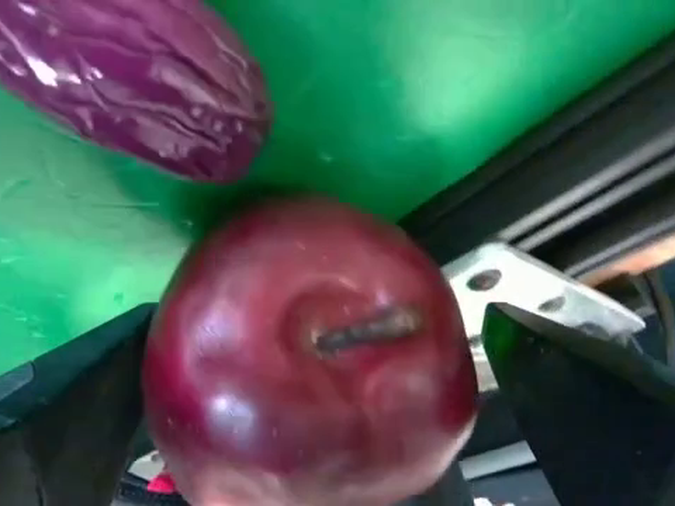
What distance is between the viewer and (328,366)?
7.8 centimetres

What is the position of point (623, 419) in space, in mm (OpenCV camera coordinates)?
(43, 25, 73)

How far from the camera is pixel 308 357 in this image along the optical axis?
0.077m

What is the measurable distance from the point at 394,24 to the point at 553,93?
0.046 metres

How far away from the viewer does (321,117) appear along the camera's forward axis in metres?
0.093

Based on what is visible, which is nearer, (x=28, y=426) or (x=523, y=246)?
(x=28, y=426)

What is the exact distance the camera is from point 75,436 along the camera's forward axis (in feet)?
0.220

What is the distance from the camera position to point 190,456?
3.01 inches

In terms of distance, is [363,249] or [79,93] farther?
[363,249]

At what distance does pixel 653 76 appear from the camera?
103mm

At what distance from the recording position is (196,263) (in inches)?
3.31

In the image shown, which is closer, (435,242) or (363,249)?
(363,249)

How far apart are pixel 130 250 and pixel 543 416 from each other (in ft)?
0.325

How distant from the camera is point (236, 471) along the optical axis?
0.074 m

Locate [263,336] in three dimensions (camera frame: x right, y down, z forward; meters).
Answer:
(-0.012, 0.014, 0.076)

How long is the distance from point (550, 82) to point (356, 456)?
3.43 inches

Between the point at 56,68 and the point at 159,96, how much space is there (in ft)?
0.043

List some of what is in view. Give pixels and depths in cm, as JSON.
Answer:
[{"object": "red apple", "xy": [315, 373], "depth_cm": 7.7}]
